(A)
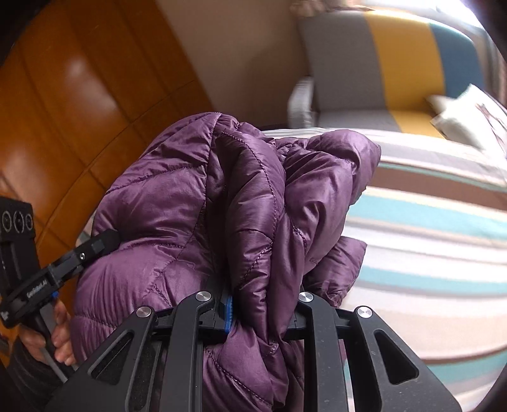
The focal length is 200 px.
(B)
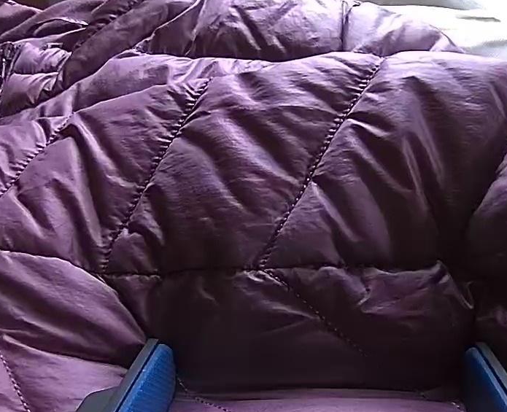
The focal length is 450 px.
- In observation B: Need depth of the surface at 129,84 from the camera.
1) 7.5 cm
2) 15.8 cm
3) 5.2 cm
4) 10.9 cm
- 2
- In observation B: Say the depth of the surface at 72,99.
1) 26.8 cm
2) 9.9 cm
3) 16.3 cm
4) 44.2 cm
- 3
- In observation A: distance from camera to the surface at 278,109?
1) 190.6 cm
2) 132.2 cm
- 2
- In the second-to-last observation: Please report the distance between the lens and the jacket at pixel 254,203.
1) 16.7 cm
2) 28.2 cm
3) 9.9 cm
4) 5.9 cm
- 3
